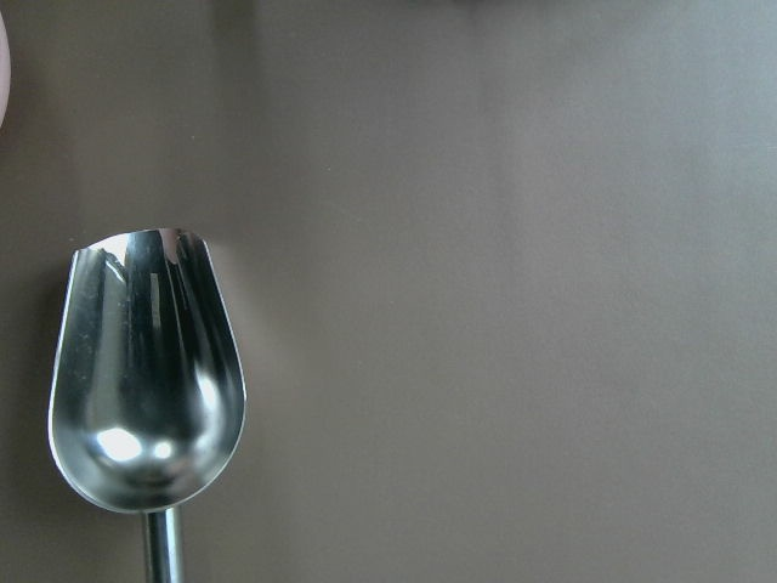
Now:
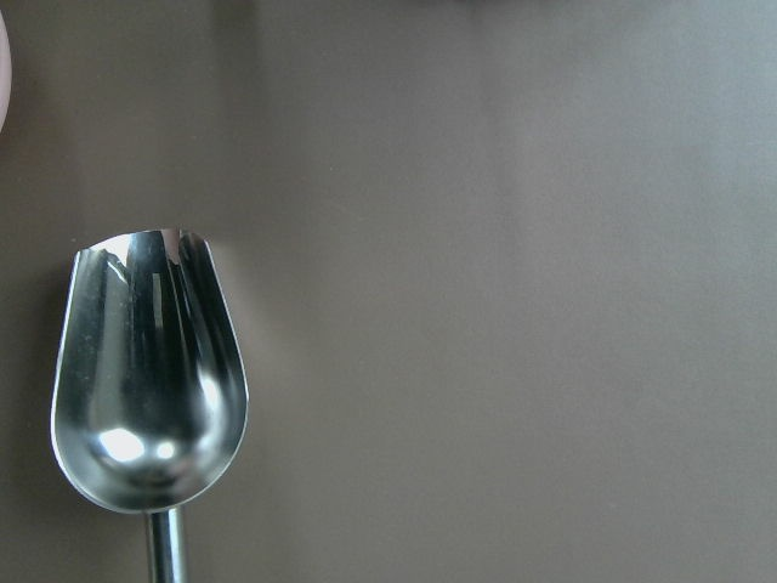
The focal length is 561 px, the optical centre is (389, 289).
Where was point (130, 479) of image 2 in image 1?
[127, 478]
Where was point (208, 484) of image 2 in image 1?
[205, 483]
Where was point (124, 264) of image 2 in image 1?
[122, 263]
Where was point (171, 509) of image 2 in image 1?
[168, 509]
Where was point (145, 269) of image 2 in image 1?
[143, 268]
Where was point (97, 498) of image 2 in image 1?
[95, 498]
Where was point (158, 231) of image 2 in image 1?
[156, 231]
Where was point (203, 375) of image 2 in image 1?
[201, 375]
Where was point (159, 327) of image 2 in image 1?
[157, 327]
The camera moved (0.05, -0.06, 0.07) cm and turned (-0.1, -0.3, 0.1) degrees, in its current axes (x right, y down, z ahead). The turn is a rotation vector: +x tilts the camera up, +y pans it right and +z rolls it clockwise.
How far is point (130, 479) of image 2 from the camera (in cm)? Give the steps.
Same point in image 1: (127, 478)
Lens distortion: small
With the camera's turn undone = (127, 478) rotated by (0.1, 0.3, -0.1) degrees = (131, 477)
Shift in y = 477 − 479 = -2 px, too small to triangulate
Estimated depth ≈ 28.8 cm
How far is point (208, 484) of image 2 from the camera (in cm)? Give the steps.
Same point in image 1: (205, 483)
Lens distortion: small
With the camera's turn undone = (205, 483) rotated by (0.1, 0.3, -0.1) degrees = (209, 482)
Shift in y = 482 − 484 = -2 px, too small to triangulate
Estimated depth ≈ 28.2 cm
